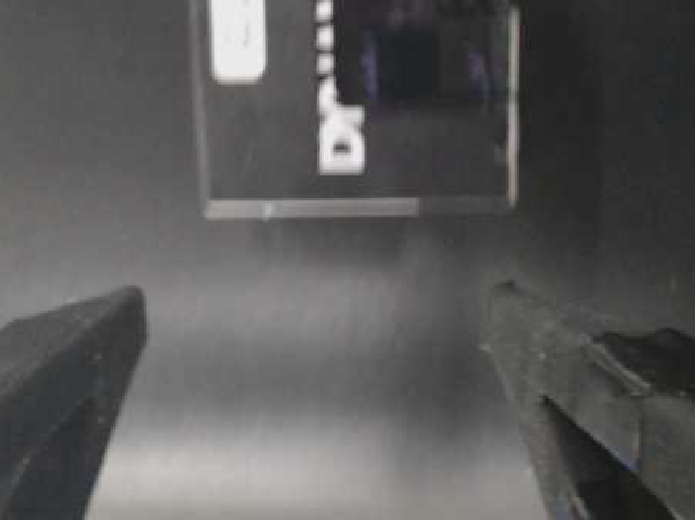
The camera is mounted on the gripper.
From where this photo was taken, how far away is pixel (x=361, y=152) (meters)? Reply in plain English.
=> The depth of pixel (x=361, y=152) is 0.154 meters.
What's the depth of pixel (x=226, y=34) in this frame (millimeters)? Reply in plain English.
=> From the viewpoint of this photo, pixel (x=226, y=34) is 153 millimeters away.
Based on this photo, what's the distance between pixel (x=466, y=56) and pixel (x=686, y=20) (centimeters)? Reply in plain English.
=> As the crow flies, pixel (x=466, y=56) to pixel (x=686, y=20) is 6.8 centimeters.
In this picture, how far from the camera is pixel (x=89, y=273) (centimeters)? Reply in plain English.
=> From the lens, pixel (x=89, y=273) is about 21.8 centimeters away.
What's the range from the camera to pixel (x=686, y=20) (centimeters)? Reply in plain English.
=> The depth of pixel (x=686, y=20) is 19.7 centimeters.
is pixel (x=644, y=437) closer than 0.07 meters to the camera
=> nope
